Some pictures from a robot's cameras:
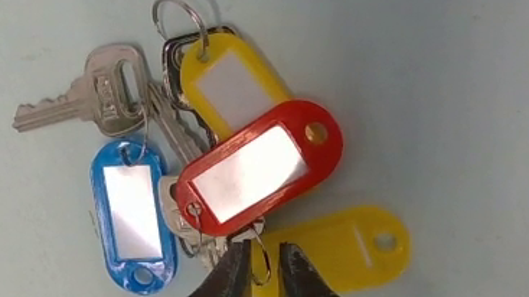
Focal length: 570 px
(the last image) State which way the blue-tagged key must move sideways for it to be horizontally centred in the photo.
Right
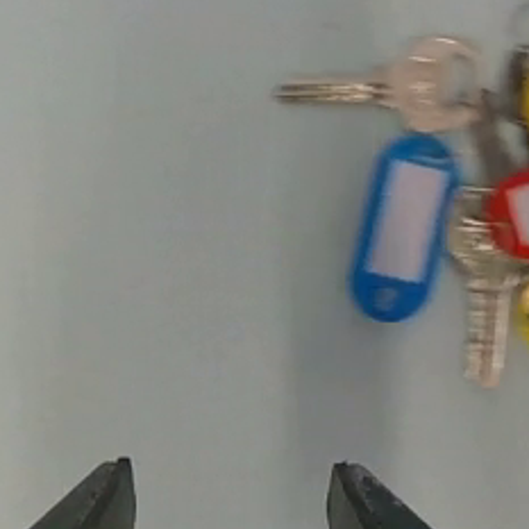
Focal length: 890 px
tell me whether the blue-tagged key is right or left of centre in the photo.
Right
